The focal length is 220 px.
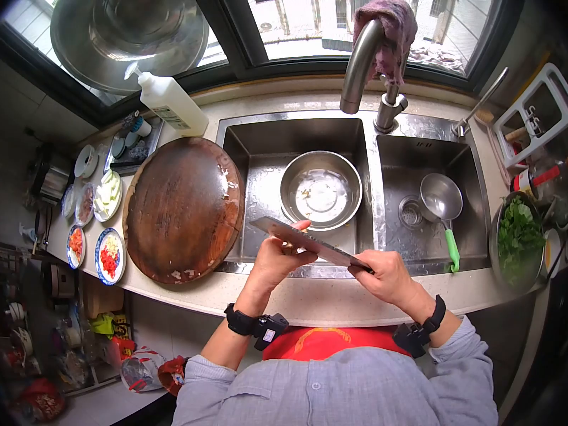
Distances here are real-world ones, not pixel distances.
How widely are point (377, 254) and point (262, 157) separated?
535 millimetres

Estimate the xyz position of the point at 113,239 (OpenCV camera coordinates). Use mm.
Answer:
(-550, 87, 544)

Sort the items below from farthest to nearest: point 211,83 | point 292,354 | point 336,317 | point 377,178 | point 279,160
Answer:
point 279,160
point 211,83
point 377,178
point 336,317
point 292,354

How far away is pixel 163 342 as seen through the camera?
130.1 cm

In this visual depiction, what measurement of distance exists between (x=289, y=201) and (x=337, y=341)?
41.4 cm

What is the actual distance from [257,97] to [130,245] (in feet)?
1.807

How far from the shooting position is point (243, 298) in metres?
0.312

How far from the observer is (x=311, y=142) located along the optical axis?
0.703 m

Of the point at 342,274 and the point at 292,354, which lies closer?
the point at 292,354

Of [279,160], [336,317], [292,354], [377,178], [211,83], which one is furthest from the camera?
[279,160]

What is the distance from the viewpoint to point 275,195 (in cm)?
69.0

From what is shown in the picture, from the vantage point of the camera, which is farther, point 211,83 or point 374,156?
point 211,83

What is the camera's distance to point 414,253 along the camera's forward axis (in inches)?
22.19

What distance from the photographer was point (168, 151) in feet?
1.726

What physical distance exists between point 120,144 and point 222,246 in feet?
2.005

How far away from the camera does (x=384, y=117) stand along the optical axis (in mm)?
445

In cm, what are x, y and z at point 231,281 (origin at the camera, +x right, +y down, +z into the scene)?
(-11.6, 15.2, 46.1)

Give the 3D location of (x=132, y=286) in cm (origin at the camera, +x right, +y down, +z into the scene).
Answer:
(-44.5, 21.9, 50.5)

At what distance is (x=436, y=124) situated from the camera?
1.523 feet

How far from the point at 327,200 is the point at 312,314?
1.152 feet

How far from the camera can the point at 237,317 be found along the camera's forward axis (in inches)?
11.86

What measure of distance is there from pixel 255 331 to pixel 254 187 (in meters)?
0.481

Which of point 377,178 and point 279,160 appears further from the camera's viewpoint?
point 279,160
